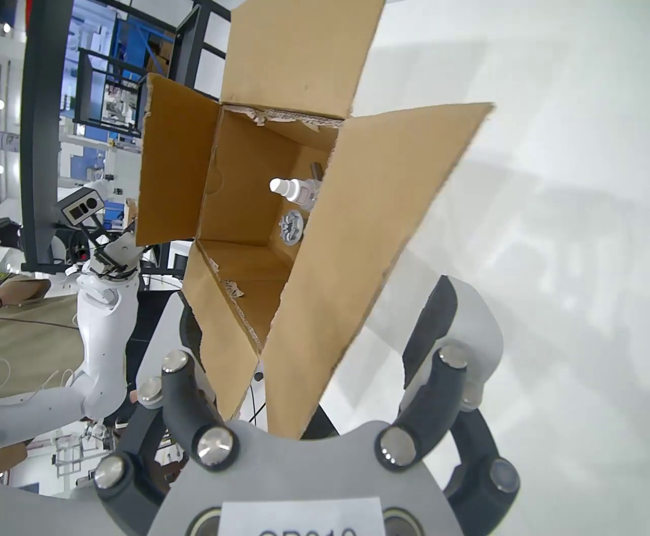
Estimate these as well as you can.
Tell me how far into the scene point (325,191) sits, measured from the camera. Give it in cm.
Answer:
16.9 centimeters, roughly.
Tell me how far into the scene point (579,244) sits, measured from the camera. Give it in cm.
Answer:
18.5 centimeters, roughly.
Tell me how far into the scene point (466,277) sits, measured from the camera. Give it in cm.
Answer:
25.4 centimeters, roughly.
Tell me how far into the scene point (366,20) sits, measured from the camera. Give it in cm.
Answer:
14.7 centimeters, roughly.
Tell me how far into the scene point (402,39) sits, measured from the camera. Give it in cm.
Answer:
30.3 centimeters, roughly.
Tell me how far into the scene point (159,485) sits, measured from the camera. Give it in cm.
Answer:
6.3 centimeters, roughly.
